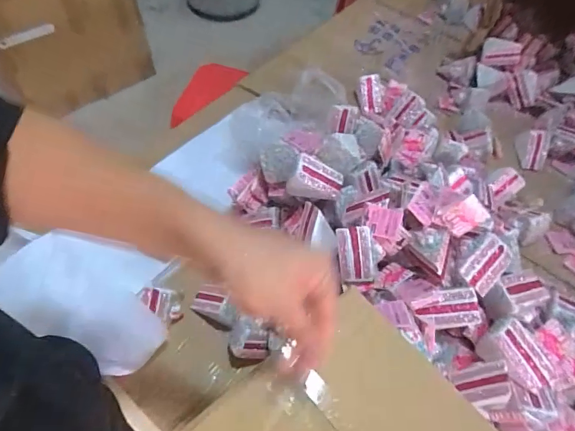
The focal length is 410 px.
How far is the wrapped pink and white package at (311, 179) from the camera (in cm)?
68.6
